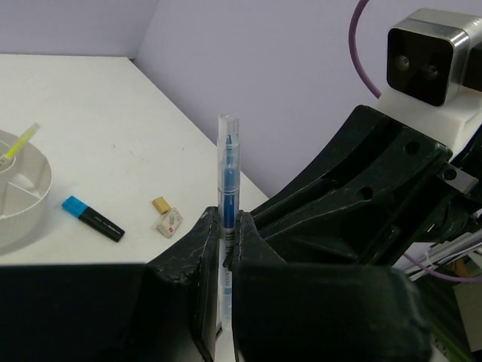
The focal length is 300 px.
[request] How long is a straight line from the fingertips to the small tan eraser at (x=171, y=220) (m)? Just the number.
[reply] 0.431
